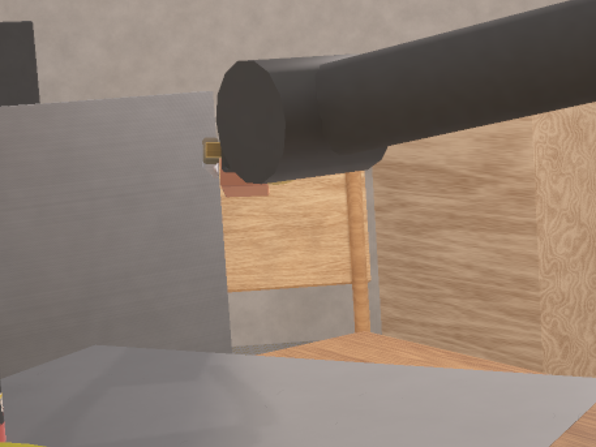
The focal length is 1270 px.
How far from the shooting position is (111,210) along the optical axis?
1.457 m

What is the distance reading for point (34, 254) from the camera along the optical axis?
1.410 meters

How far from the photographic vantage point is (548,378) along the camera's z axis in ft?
3.496

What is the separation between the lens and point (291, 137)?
2.747ft

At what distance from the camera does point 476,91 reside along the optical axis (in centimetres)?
78.6

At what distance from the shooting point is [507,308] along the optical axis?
108.59 inches

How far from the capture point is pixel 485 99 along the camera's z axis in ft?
2.581

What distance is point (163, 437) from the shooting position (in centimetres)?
98.3
